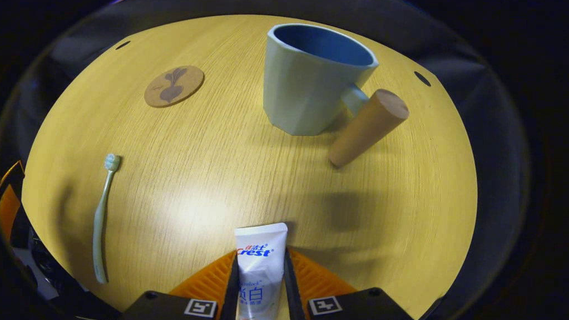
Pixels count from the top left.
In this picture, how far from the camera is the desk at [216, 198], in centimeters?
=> 12.8 centimetres
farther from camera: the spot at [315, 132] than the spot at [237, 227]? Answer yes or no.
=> yes
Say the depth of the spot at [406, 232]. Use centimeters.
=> 14.1 centimetres
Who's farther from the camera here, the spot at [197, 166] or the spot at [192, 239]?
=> the spot at [197, 166]
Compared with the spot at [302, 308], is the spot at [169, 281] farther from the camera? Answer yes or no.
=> yes
